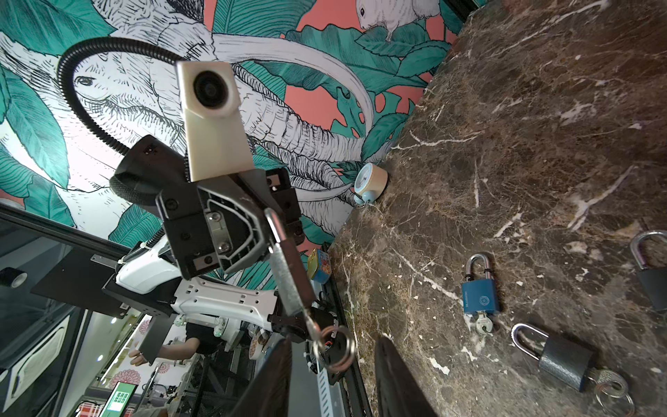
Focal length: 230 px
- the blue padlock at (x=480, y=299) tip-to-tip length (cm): 7.1
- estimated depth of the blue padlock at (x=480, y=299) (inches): 10.7
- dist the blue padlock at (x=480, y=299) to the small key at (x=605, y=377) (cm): 10.3
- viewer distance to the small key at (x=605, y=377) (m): 0.180
